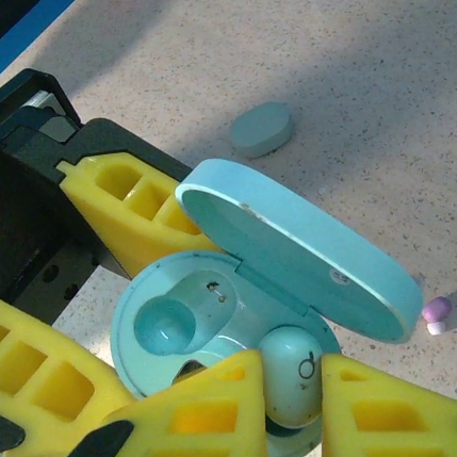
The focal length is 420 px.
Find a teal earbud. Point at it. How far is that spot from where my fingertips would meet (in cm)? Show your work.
Where the fingertips would meet: pixel (294, 376), depth ≈ 9.3 cm
Teal earbud: pixel (292, 368), depth ≈ 8.6 cm
Forward = object depth - fingertip depth = 8.6 - 9.3 = -0.7 cm
Right of the fingertips ≈ 0.0 cm
Down from the fingertips ≈ -0.4 cm
Distance = sqrt(forward^2 + right^2 + down^2) = sqrt((-0.7)^2 + 0.0^2 + (-0.4)^2) = 0.8 cm
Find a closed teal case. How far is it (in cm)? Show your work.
Pixel: (261, 128)
Edge pixels: (231, 143), (291, 116)
Apparent span = sqrt((291 - 231)^2 + (143 - 116)^2) = 66 px
Real span ≈ 6.0 cm
Depth = focal length * real span / apparent span = 420 * 6.0 / 66 = 38.2 cm
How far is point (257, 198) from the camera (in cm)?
7.8
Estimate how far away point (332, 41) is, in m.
0.438
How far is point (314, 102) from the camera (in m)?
0.409
